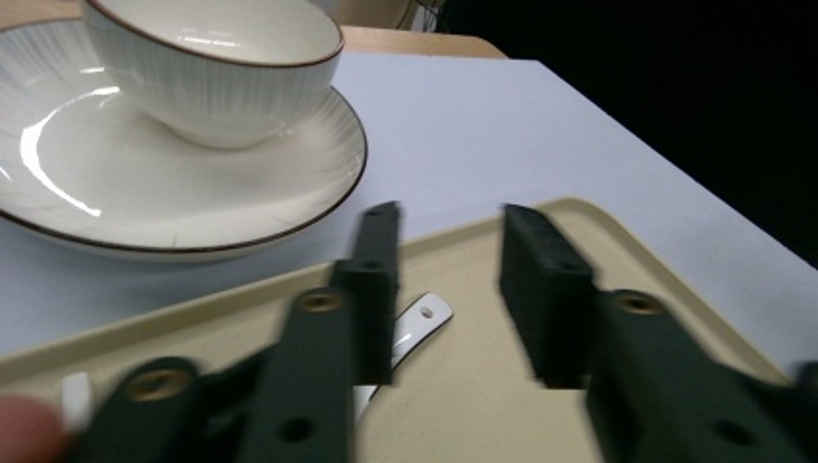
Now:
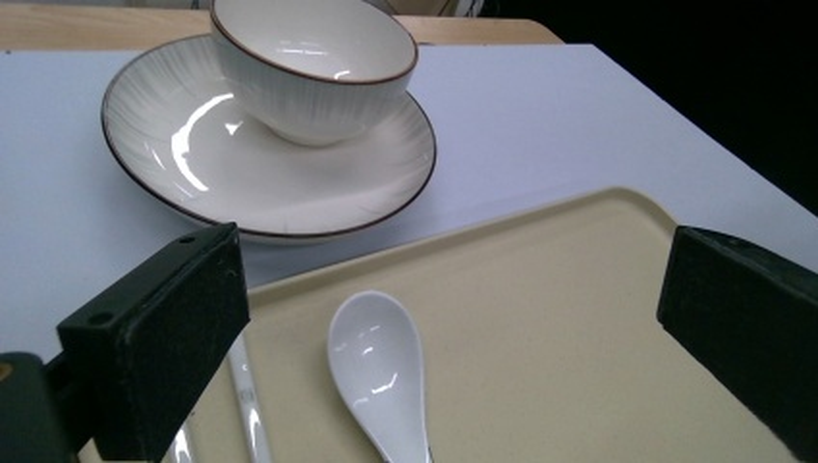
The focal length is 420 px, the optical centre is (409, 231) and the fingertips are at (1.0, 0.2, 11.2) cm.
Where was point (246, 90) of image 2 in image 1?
[128, 77]
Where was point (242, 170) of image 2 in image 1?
[124, 176]
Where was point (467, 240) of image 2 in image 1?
[402, 256]
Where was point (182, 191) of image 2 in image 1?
[32, 199]
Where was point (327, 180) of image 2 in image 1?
[235, 187]
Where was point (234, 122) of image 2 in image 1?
[123, 121]
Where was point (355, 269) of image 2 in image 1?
[260, 292]
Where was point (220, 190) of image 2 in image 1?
[88, 197]
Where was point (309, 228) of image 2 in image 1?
[205, 241]
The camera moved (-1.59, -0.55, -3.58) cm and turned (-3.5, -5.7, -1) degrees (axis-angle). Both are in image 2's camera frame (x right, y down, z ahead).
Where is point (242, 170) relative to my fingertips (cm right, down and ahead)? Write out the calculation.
Same point in image 1: (124, 176)
Lens distortion: small
Without the rotation = (124, 176) rotated by (3.5, 5.7, 1) degrees = (180, 149)
Shift in x = 180 - 242 = -62 px
Pixels from centre = 180 - 409 = -229 px
Depth = (focal length * move right - pixels from centre * move ahead) / shift = (420 * (-1.59) - (-229) * (-3.58)) / (-62) = (-667.8 - 819.82) / (-62) = -1487.62 / (-62) = 24.0 cm
Right of the camera = (x - centre x) * depth / focal length = (242 - 409) * 24.0 / 420 = -9.5 cm
Down from the camera = (y - centre y) * depth / focal length = (170 - 231) * 24.0 / 420 = -3.5 cm
Offset = (right, down, depth) - fingertips = (-9.5, -3.5, 24.0) - (1.0, 0.2, 11.2) = (-10.5, -3.7, 12.8) cm
Would the fingertips close on that exact spot? no
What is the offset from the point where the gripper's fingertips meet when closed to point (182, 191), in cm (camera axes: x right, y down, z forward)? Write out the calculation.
Same point in image 1: (32, 199)
Lens distortion: small
Without the rotation = (32, 199) rotated by (3.5, 5.7, 1) degrees = (100, 171)
Shift in x = 100 - 182 = -82 px
Pixels from centre = 100 - 409 = -309 px
Depth = (focal length * move right - pixels from centre * move ahead) / shift = (420 * (-1.59) - (-309) * (-3.58)) / (-82) = (-667.8 - 1106.22) / (-82) = -1774.02 / (-82) = 21.6 cm
Right of the camera = (x - centre x) * depth / focal length = (182 - 409) * 21.6 / 420 = -11.7 cm
Down from the camera = (y - centre y) * depth / focal length = (191 - 231) * 21.6 / 420 = -2.1 cm
Offset = (right, down, depth) - fingertips = (-11.7, -2.1, 21.6) - (1.0, 0.2, 11.2) = (-12.7, -2.3, 10.4) cm
Would the fingertips close on that exact spot? no
